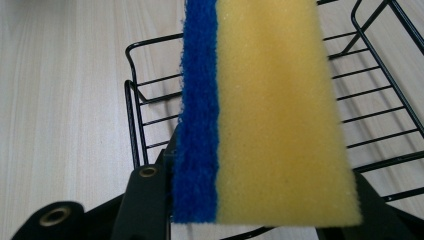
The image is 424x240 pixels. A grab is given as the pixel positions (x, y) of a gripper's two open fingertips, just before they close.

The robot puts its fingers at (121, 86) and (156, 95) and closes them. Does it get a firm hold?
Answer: Yes

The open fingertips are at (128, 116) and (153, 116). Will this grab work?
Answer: Yes

